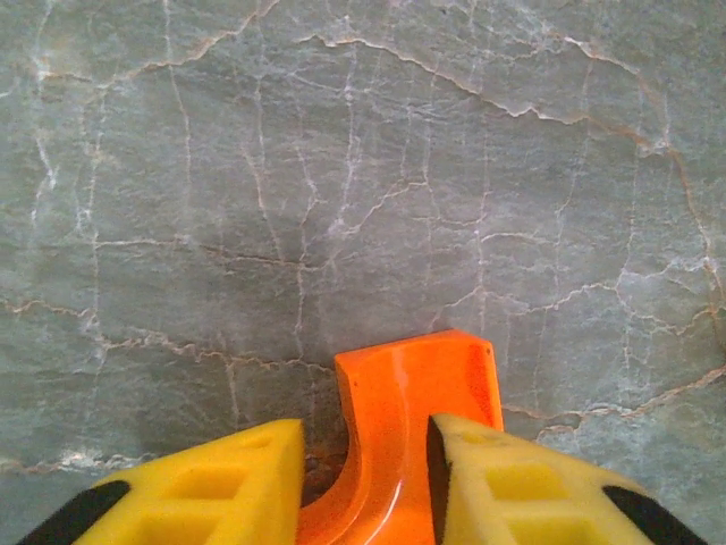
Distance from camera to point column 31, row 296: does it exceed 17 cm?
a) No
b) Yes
a)
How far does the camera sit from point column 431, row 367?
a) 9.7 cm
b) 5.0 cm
a)
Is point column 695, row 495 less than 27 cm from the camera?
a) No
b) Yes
b)
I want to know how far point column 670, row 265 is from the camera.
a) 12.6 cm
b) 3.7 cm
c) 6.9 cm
a)
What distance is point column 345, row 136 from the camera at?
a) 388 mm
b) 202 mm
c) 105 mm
c)
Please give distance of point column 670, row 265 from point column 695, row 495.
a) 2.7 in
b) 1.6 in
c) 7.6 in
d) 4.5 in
a)
